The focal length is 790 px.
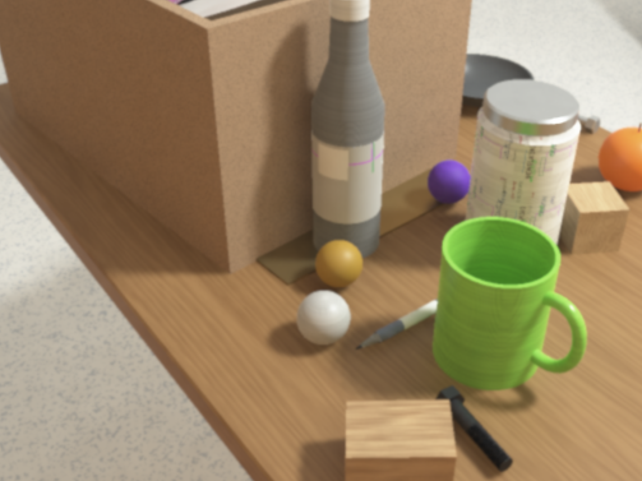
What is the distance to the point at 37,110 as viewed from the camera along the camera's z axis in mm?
883

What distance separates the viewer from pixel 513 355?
0.56m

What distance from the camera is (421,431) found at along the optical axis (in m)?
0.50

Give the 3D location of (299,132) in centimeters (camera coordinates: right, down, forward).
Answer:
(-1.8, -9.1, 67.4)

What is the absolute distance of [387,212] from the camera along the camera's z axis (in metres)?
0.77

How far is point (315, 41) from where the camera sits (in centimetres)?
63.9

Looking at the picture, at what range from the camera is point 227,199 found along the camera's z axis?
653 mm

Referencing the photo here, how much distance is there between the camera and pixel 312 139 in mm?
661

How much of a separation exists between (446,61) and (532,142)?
18.2cm

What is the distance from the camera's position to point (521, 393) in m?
0.58

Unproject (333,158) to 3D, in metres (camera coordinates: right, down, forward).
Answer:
(0.011, -0.066, 0.645)

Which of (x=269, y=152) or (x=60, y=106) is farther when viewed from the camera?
(x=60, y=106)

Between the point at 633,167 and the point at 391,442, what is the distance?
0.42m

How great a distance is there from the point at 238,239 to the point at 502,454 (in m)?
0.29

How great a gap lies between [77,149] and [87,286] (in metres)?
1.00
